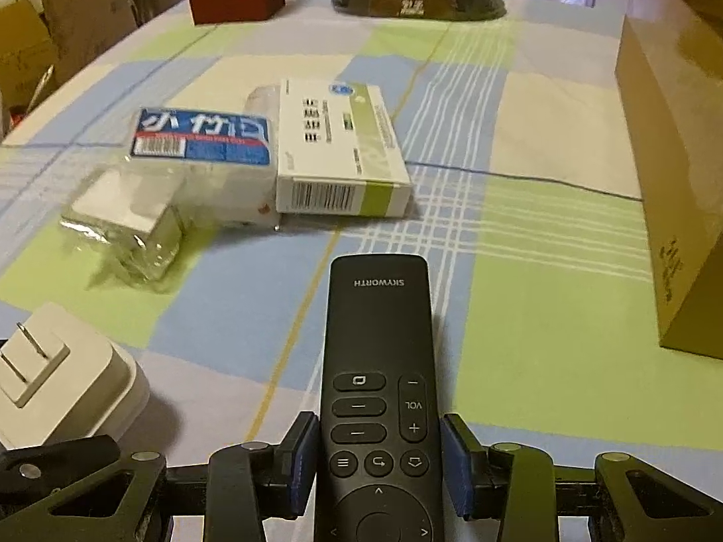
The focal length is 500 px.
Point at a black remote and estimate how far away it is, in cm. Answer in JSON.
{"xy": [380, 510], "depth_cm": 12.4}
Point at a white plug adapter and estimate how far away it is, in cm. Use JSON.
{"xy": [59, 381], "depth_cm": 15.1}
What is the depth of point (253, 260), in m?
0.26
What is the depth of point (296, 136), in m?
0.27
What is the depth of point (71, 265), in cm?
26.2
